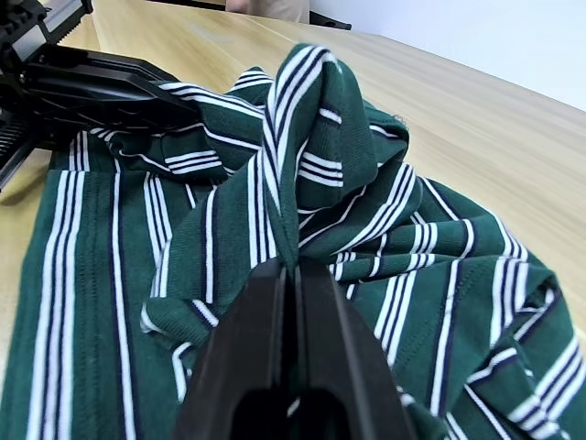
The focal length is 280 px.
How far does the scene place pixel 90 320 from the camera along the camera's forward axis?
111 mm

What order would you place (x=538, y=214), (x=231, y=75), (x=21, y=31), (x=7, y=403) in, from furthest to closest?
(x=231, y=75), (x=538, y=214), (x=21, y=31), (x=7, y=403)

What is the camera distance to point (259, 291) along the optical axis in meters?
0.073

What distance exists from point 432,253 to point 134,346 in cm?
14.1

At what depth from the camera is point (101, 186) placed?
6.26 inches

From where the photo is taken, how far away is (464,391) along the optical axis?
4.41 inches

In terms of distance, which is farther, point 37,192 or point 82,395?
point 37,192

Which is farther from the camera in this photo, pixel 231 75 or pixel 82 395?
pixel 231 75

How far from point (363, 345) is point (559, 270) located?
0.640ft

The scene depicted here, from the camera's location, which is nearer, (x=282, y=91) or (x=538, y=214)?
(x=282, y=91)

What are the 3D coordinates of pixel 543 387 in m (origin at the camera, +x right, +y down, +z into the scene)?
(0.101, 0.061, 0.110)

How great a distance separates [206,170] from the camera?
0.164 metres

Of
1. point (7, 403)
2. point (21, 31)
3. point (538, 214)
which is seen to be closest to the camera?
point (7, 403)

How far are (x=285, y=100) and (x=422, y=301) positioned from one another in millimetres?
96

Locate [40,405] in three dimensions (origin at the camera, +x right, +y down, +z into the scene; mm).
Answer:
(-83, 56, 90)

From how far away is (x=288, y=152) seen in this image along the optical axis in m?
0.099

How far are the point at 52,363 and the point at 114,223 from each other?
0.228ft

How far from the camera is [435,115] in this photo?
0.365m

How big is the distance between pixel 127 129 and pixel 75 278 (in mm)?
88

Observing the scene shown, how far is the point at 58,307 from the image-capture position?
0.112 meters

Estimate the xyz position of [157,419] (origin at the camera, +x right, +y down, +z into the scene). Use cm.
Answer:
(-4.4, 6.1, 9.2)

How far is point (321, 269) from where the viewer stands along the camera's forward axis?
8.7 centimetres

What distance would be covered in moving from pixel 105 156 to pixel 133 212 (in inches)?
1.94
